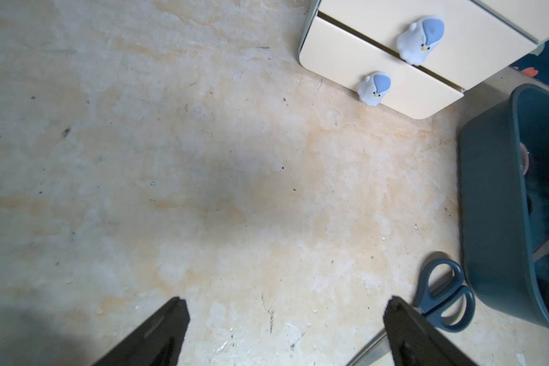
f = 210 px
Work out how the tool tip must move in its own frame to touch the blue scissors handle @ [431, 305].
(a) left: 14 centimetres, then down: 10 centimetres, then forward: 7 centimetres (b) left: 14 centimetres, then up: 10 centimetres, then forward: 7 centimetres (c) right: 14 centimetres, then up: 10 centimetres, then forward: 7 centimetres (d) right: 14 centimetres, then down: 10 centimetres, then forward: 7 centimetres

(d)

